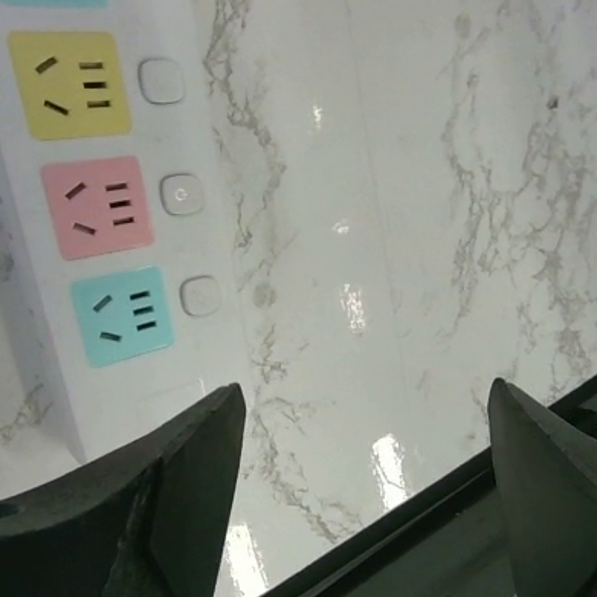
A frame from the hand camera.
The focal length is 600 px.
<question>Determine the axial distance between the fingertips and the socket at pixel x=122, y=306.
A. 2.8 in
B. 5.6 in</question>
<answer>A</answer>
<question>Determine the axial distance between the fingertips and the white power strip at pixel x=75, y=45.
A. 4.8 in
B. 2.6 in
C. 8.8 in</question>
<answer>A</answer>
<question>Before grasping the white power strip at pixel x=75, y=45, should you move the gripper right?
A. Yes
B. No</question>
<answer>B</answer>
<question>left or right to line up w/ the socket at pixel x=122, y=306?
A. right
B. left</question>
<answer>B</answer>
